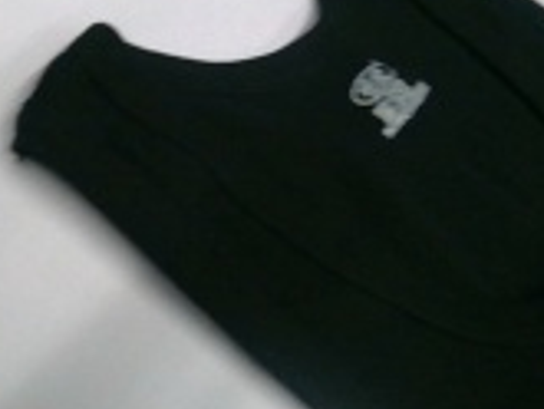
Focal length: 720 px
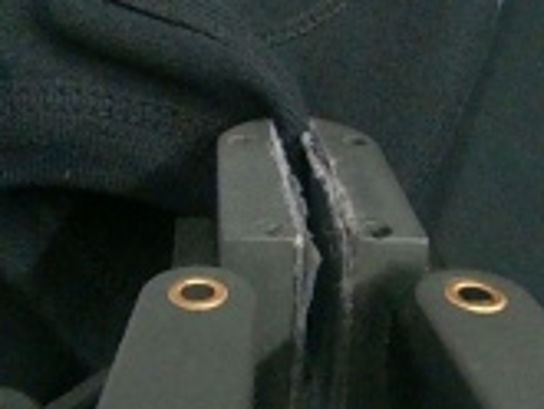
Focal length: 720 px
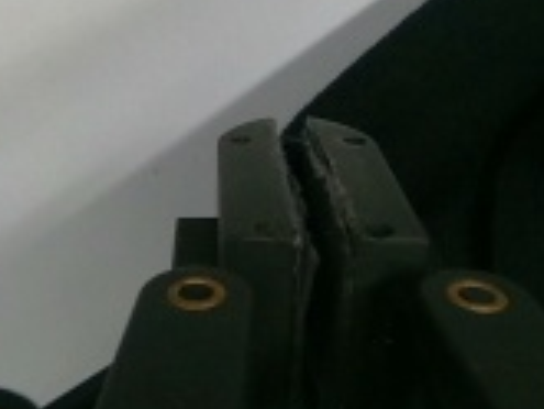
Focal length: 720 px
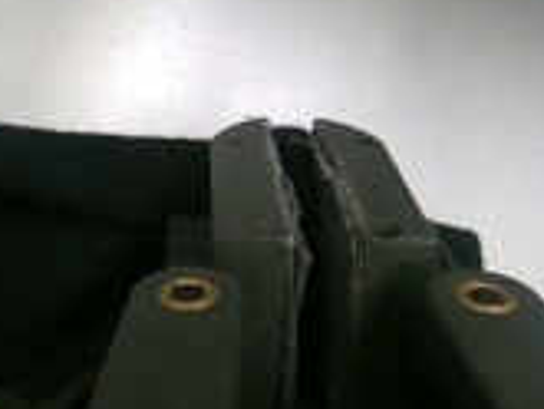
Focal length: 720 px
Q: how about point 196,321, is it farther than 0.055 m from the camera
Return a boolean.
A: true
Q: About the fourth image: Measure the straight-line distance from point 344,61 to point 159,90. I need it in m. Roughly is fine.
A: about 0.04 m
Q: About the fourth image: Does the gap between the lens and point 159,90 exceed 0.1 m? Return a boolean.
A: true
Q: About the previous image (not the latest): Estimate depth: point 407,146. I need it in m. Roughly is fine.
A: about 0.16 m
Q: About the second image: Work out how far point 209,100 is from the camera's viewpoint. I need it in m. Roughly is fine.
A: about 0.12 m
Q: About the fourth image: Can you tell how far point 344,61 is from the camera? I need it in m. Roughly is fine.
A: about 0.17 m
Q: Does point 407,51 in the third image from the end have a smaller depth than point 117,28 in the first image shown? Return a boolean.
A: true
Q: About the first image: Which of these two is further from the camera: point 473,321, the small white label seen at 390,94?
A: the small white label seen at 390,94
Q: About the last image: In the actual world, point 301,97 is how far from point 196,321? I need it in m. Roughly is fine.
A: about 0.10 m
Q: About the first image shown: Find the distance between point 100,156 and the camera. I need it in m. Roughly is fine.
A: about 0.21 m
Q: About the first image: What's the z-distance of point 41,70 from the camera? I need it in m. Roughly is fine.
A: about 0.22 m
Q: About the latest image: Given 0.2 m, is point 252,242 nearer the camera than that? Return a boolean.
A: true
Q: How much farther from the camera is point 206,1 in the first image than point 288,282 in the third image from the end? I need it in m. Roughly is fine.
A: 0.17 m
